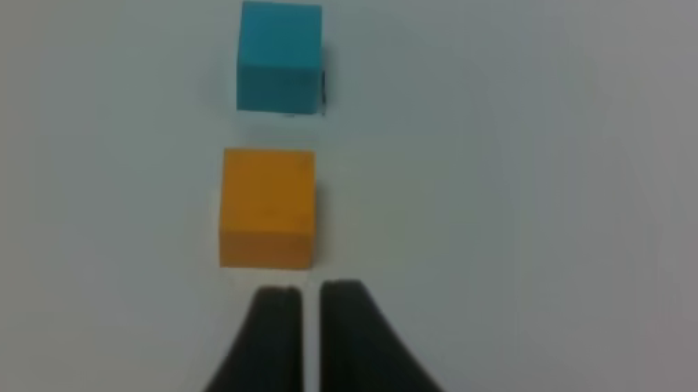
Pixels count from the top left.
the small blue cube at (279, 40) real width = 41 mm.
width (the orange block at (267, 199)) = 39 mm.
